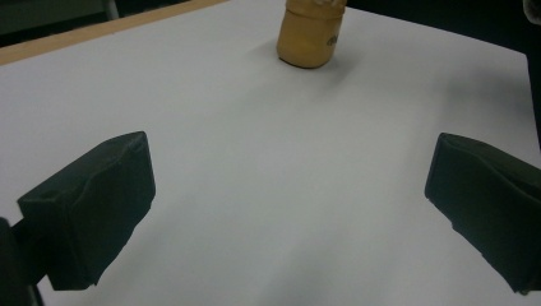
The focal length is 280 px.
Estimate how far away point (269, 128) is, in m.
0.256
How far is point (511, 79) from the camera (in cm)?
38.4
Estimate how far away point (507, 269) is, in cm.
6.3
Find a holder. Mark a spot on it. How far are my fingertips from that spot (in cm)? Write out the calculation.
Where the fingertips would meet: pixel (295, 168), depth ≈ 11.2 cm
Holder: pixel (309, 33), depth ≈ 32.1 cm
Ahead = object depth - fingertip depth = 32.1 - 11.2 = 20.9 cm
Right of the fingertips ≈ 3.6 cm
Down from the fingertips ≈ -14.5 cm
Total distance = √(ahead² + right² + down²) = √(20.9² + 3.6² + (-14.5)²) = 25.7 cm
